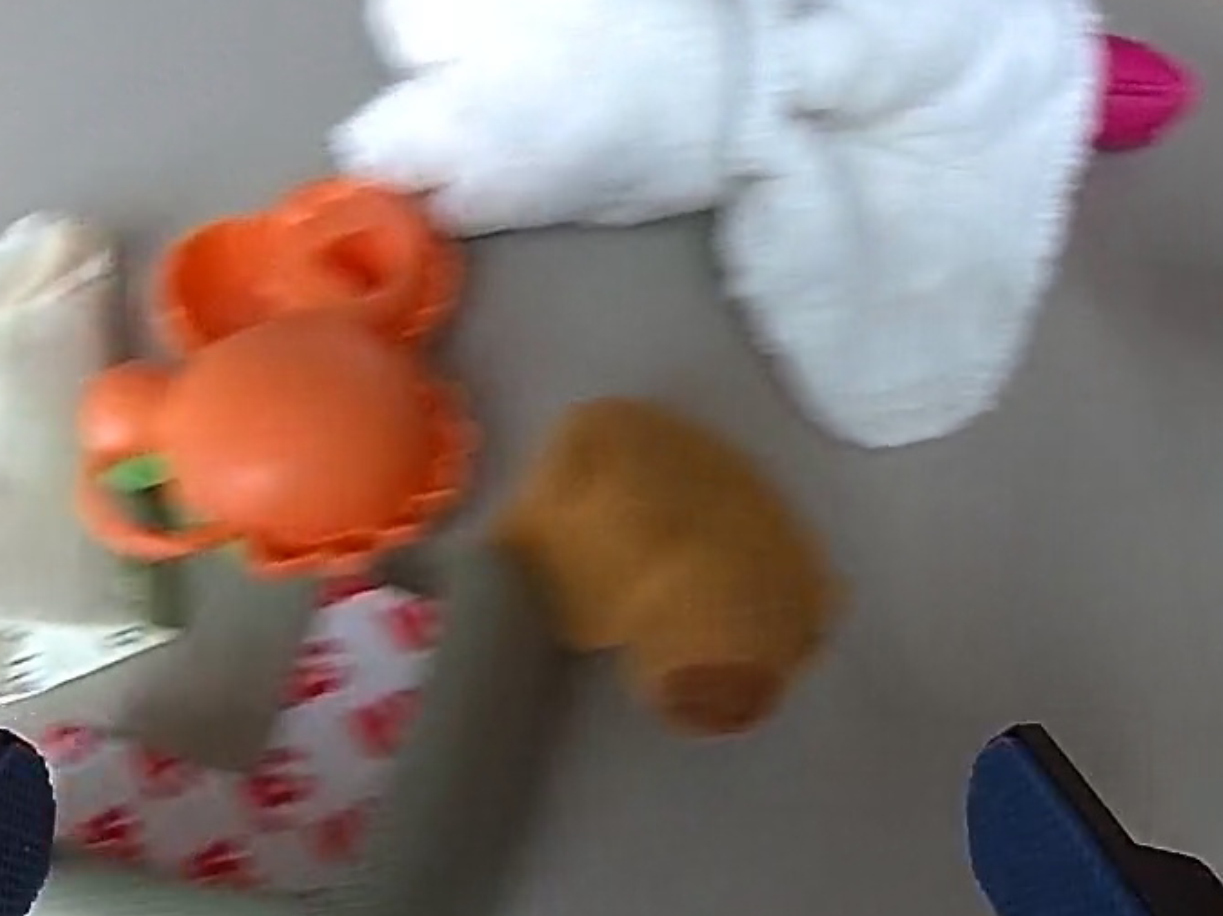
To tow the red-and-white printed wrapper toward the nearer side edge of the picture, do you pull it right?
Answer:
No
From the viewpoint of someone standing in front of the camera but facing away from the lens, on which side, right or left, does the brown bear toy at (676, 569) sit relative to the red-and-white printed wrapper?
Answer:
Right
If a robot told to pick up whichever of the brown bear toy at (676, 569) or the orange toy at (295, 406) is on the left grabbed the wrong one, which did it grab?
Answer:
The brown bear toy
